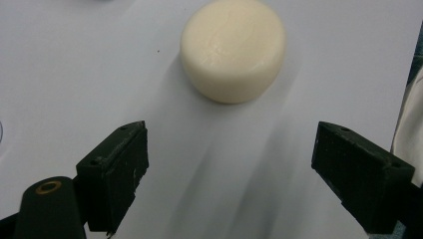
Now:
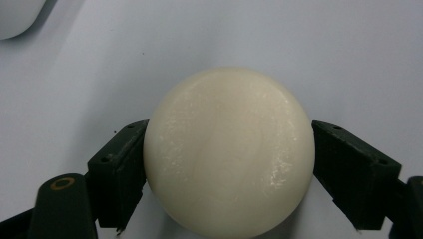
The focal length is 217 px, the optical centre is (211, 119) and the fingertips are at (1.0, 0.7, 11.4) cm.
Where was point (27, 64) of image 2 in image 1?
[109, 10]
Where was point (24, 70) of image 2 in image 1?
[106, 13]
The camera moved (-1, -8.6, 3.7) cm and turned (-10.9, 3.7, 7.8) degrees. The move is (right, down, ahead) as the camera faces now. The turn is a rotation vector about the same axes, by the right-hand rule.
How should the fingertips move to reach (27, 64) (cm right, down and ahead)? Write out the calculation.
In image 1: (109, 10)
Lens distortion: small
With the camera's turn undone = (109, 10) rotated by (10.9, -3.7, -7.8) degrees = (58, -34)
Disparity in y = -34 - 64 = -98 px
Pixels from centre = -34 - 119 = -153 px
Depth = (focal length * move down - pixels from centre * move ahead) / disparity = (217 * (-8.6) - (-153) * 3.7) / (-98) = (-1866.2 - (-566.1)) / (-98) = -1300.1 / (-98) = 13.3 cm
Right of the camera = (x - centre x) * depth / focal length = (27 - 211) * 13.3 / 217 = -11.3 cm
Down from the camera = (y - centre y) * depth / focal length = (64 - 119) * 13.3 / 217 = -3.4 cm
From the fingertips = (right, down, depth) - fingertips = (-11.3, -3.4, 13.3) - (1.0, 0.7, 11.4) = (-12.3, -4.1, 1.9) cm
Between the fingers? no
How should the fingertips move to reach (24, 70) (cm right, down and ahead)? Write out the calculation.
In image 1: (106, 13)
Lens distortion: small
With the camera's turn undone = (106, 13) rotated by (10.9, -3.7, -7.8) degrees = (55, -30)
Disparity in y = -30 - 70 = -100 px
Pixels from centre = -30 - 119 = -149 px
Depth = (focal length * move down - pixels from centre * move ahead) / disparity = (217 * (-8.6) - (-149) * 3.7) / (-100) = (-1866.2 - (-551.3)) / (-100) = -1314.9 / (-100) = 13.1 cm
Right of the camera ≈ -11.4 cm
Down from the camera ≈ -3.1 cm
From the fingertips = (right, down, depth) - fingertips = (-11.4, -3.1, 13.1) - (1.0, 0.7, 11.4) = (-12.4, -3.8, 1.7) cm
Between the fingers? no
